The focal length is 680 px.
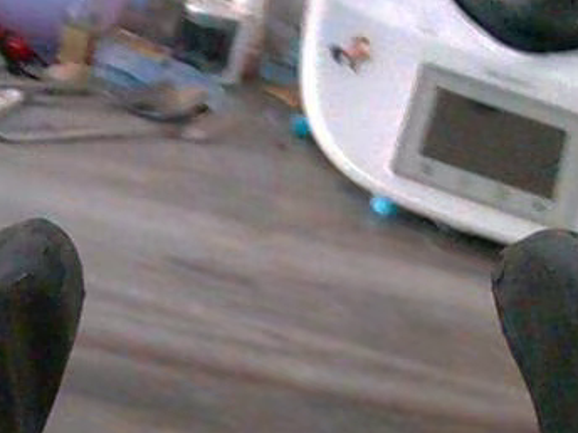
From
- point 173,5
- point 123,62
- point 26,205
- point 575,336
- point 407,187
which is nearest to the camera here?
point 575,336

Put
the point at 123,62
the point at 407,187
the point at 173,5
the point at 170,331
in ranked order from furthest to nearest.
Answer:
the point at 173,5 → the point at 123,62 → the point at 407,187 → the point at 170,331

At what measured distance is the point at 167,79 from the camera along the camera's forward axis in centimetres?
54.5

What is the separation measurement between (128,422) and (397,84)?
0.31 meters

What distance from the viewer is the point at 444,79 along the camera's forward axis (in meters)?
0.46

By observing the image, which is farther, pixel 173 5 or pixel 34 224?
pixel 173 5

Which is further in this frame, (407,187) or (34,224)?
(407,187)

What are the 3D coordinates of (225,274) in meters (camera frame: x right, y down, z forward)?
(-0.031, 0.027, 0.323)

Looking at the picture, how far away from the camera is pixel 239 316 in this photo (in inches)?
11.58

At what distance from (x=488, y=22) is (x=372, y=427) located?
0.33 metres

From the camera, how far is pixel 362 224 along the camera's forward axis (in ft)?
1.42

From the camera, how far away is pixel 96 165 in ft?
1.27

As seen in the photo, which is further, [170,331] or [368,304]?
[368,304]

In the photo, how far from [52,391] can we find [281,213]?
0.32 m

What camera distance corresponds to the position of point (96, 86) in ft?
1.61

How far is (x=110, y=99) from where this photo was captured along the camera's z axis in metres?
0.48

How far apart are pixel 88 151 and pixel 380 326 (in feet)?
0.66

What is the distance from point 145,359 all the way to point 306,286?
0.11 m

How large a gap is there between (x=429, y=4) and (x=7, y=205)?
12.53 inches

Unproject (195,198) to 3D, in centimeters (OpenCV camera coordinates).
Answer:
(-5.5, -1.1, 38.8)

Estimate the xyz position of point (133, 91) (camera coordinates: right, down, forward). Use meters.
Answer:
(-0.117, -0.094, 0.498)

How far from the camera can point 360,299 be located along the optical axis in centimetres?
34.4

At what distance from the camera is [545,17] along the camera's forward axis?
18.75 inches
